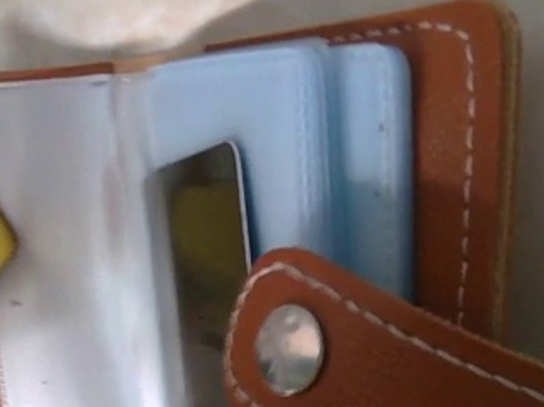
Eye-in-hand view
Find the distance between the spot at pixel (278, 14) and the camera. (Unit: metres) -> About 0.113 metres.
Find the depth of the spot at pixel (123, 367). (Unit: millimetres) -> About 142 millimetres.
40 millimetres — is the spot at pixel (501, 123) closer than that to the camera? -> No.
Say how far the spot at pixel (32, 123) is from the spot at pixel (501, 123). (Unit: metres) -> About 0.113 metres.
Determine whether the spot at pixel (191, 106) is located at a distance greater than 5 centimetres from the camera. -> Yes.
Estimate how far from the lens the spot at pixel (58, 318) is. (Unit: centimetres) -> About 15.9 centimetres.
